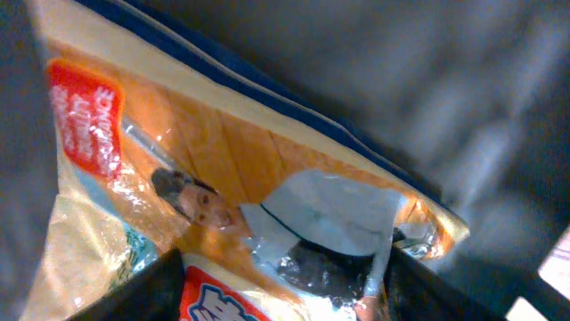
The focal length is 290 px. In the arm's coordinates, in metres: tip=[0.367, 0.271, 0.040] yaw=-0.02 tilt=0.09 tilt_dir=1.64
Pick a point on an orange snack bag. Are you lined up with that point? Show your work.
Orange snack bag: at (223, 178)
Where the gripper would land: (282, 263)
Error right in the picture ≈ -0.016 m
Error up in the picture ≈ 0.034 m
Picture right, in the arm's axes = (cos(yaw), sin(yaw)) = (cos(-0.02), sin(-0.02)) = (1.000, -0.020)
Picture up, in the arm's axes = (-sin(yaw), cos(yaw)) = (0.020, 1.000)
Move = error right · picture right + error up · picture up = -0.016 · (1.000, -0.020) + 0.034 · (0.020, 1.000) = (-0.015, 0.034) m
New position = tip + move = (0.367, 0.271) + (-0.015, 0.034) = (0.352, 0.305) m
Length of the move = √((-0.015)² + 0.034²) = 0.037 m
Lined up (within 0.02 m)? 0.037 ≥ 0.02, so no
